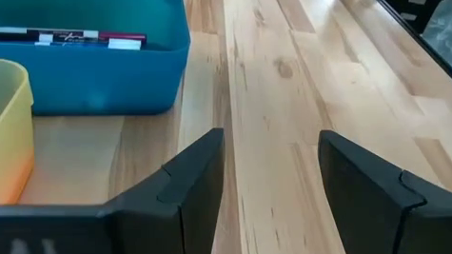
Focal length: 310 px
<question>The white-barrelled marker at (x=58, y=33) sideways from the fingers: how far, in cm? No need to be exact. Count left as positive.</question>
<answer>+19</answer>
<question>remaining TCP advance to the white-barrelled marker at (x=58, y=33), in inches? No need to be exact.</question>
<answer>8</answer>
